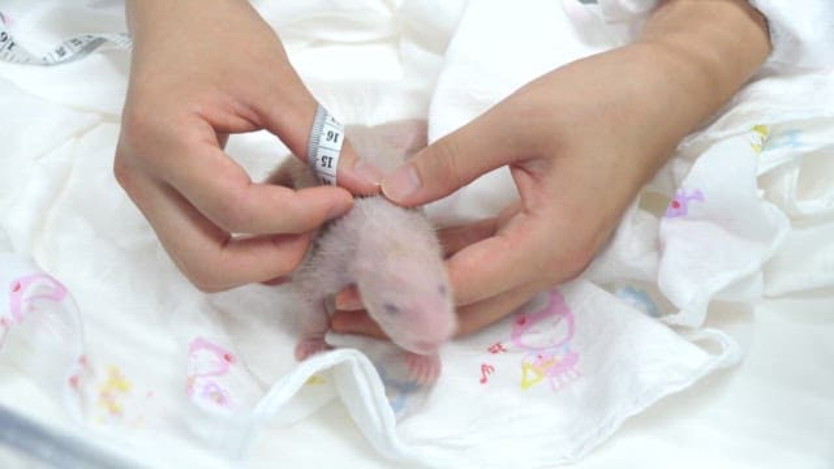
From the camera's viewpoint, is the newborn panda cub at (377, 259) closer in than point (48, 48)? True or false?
True.
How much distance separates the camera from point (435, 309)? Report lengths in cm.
63.6cm.
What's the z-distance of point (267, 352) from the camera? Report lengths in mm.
673mm.
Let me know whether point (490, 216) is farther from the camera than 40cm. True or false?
True.
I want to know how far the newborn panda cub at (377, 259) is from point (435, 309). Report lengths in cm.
4.0cm.
